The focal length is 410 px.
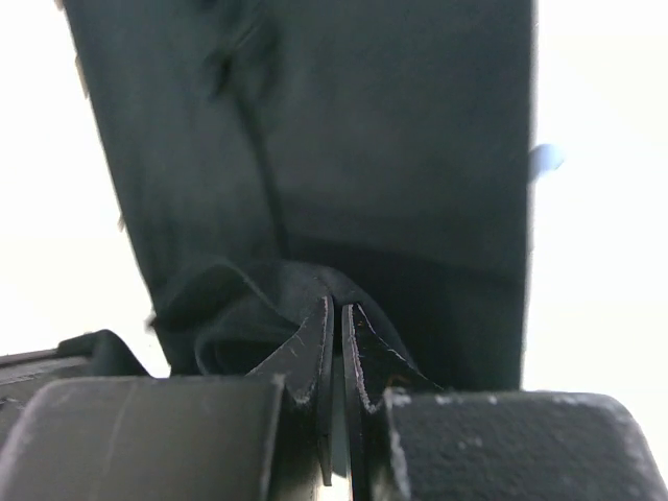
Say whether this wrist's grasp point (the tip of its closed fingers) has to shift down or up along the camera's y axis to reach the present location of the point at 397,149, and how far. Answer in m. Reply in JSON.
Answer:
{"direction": "up", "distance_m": 0.060}

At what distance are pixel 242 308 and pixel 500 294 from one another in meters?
0.14

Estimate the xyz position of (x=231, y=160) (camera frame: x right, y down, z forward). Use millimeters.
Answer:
(-55, -48, 203)

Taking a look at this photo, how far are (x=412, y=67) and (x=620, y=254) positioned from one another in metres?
0.10

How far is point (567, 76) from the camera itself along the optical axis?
0.434 feet

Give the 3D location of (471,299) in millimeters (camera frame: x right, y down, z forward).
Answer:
(54, 18, 171)

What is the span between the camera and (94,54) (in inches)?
8.68

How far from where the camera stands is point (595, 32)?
0.12 m

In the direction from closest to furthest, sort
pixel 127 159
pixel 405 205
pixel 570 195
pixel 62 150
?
pixel 570 195
pixel 405 205
pixel 127 159
pixel 62 150

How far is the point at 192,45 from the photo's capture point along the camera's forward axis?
0.19 m

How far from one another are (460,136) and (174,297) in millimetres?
197

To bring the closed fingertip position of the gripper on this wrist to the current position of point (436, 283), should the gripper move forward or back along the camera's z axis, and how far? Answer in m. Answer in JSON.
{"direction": "forward", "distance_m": 0.026}

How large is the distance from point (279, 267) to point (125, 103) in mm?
129

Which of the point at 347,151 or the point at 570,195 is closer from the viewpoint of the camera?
the point at 570,195

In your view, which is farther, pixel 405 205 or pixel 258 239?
pixel 258 239

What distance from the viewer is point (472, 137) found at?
0.487 ft

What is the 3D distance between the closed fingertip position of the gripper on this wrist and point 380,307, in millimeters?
50

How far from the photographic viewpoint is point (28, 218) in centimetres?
35.3

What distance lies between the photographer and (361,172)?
0.17 meters

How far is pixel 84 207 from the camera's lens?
30.3 cm

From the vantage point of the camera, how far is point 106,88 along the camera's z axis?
22.5 centimetres

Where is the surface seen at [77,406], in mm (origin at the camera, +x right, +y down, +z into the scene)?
(-21, 12, 32)

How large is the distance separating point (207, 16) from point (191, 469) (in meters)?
0.20

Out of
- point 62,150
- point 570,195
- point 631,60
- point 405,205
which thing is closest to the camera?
point 631,60

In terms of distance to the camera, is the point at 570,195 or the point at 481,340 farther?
the point at 481,340

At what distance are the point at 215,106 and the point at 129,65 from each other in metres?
0.06

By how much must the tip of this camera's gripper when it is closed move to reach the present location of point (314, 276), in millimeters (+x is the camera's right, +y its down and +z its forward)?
(-11, -10, 28)
